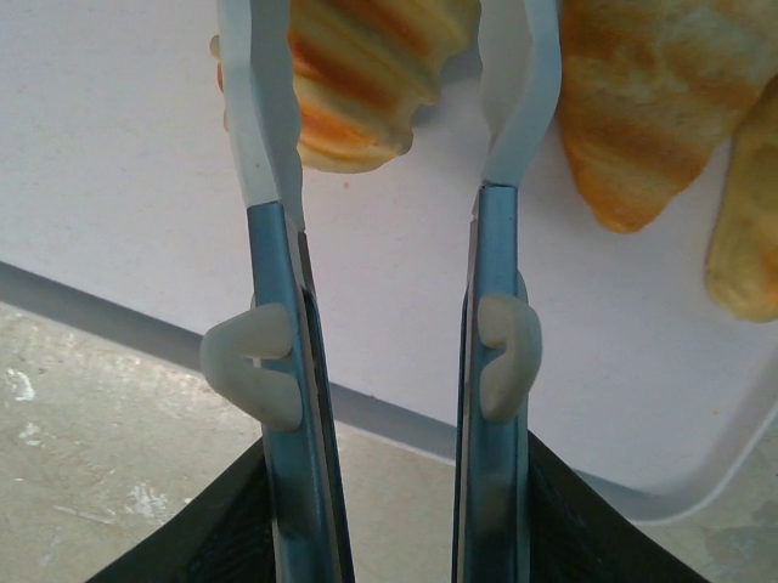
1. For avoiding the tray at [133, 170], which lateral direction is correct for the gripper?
right
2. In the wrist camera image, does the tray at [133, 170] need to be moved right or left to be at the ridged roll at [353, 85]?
right
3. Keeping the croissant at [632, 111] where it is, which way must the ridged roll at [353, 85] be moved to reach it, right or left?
right
